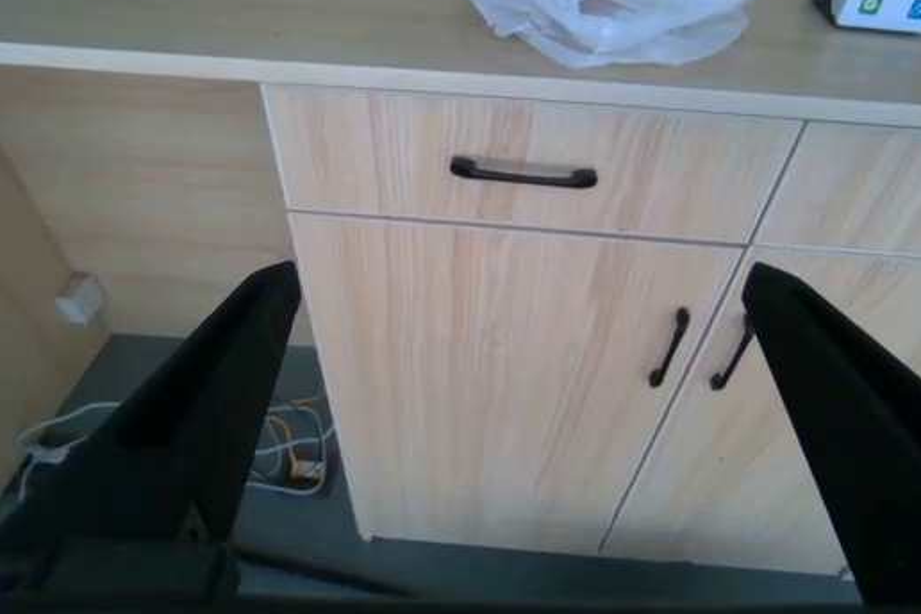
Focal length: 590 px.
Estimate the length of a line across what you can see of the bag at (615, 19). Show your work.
Real size ~ 21.6 cm
Edge pixels: (486, 19), (745, 19)
Size in the image = 745 - 486 = 259 px
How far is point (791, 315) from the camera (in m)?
0.115
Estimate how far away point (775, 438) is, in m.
0.800
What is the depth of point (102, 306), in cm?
138.5
